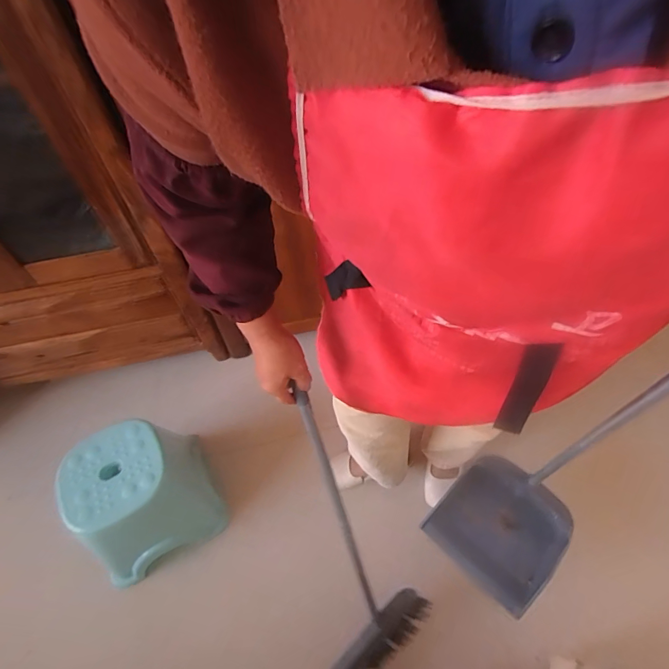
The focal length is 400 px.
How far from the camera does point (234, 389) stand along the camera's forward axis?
141.8 centimetres

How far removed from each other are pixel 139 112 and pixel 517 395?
16.69 inches

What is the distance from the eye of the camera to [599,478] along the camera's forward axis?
1169 millimetres

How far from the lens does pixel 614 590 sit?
0.993 meters

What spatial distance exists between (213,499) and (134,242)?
687 mm

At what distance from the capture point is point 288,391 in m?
0.576

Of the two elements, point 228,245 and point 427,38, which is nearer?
point 427,38

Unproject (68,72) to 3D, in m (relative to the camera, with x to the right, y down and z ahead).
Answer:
(-0.436, -0.430, 0.659)

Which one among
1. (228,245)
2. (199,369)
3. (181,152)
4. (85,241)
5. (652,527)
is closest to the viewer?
(181,152)

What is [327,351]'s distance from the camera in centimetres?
63.3

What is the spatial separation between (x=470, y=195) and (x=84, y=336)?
1.241m

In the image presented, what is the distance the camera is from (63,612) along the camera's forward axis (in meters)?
1.099

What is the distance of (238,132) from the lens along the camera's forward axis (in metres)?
0.182

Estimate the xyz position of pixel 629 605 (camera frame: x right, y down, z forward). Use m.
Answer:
(0.710, 0.653, 0.968)

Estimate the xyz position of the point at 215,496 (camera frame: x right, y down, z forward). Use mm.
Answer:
(-320, 437, 1084)

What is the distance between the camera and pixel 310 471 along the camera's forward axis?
4.171 feet

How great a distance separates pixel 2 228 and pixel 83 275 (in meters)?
0.170

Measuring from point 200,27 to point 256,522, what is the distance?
4.079 feet

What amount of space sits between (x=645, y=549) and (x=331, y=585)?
0.838m

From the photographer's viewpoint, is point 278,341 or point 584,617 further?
point 584,617

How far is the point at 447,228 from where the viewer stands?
164mm

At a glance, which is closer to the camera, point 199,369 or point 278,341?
point 278,341

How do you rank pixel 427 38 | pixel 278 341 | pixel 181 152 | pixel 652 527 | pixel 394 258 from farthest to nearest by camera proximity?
pixel 652 527, pixel 278 341, pixel 181 152, pixel 394 258, pixel 427 38
